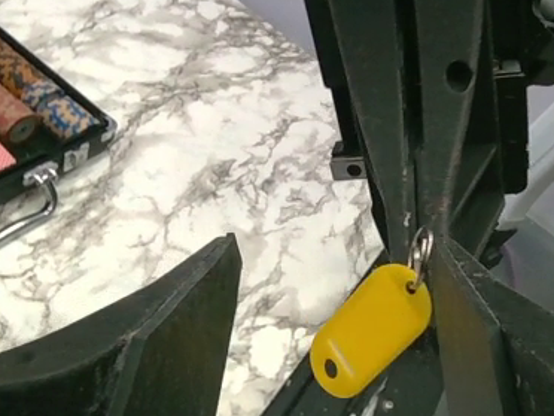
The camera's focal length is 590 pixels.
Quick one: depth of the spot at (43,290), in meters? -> 0.535
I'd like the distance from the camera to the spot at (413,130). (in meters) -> 0.177
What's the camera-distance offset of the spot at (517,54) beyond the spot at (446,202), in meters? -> 0.033
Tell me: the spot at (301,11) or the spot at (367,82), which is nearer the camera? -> spot at (367,82)
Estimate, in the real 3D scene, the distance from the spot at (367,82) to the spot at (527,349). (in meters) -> 0.119
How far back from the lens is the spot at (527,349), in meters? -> 0.076
